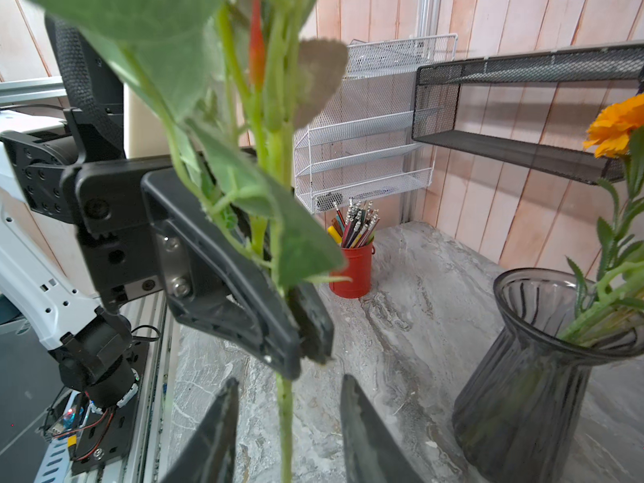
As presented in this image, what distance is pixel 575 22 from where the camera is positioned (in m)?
0.458

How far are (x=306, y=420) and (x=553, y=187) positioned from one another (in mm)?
581

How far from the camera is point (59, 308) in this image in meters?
0.307

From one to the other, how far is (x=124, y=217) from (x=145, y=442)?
41.0 cm

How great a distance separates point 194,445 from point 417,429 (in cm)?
39.9

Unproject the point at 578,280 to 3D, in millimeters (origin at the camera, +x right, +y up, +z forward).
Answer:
(221, -32, 262)

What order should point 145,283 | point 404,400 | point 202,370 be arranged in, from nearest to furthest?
point 145,283, point 404,400, point 202,370

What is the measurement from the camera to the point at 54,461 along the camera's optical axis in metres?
0.336

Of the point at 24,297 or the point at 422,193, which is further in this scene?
the point at 422,193

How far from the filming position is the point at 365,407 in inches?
3.16

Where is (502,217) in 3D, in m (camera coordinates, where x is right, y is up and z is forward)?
(0.387, 0.049, 0.633)

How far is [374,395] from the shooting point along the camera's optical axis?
0.415m

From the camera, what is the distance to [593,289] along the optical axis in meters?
0.259

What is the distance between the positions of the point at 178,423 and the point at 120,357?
13.0cm

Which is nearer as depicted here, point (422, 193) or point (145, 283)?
point (145, 283)

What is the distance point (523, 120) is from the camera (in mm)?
545

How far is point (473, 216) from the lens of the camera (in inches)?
27.41
